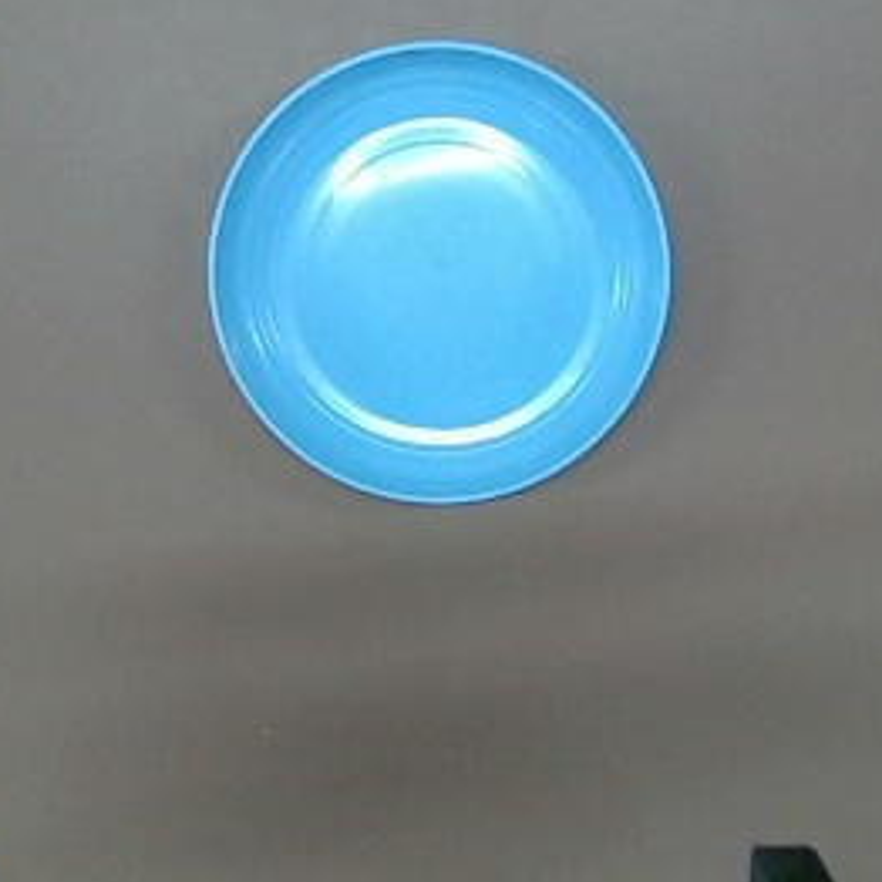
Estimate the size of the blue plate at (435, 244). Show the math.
Physical size ≈ 19.7 cm
Edge pixels: (439, 45), (439, 503)
Size in pixels = 503 − 45 = 458 px
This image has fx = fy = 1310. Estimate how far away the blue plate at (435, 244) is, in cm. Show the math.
Distance from the camera = focal length × physical size / size in pixels = 1310 × 19.7 / 458 = 56.3 cm
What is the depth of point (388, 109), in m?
0.565
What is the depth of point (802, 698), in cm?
60.4
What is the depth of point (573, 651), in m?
0.601
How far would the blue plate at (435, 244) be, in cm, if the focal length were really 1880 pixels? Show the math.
Distance from the camera = focal length × physical size / size in pixels = 1880 × 19.7 / 458 = 80.9 cm
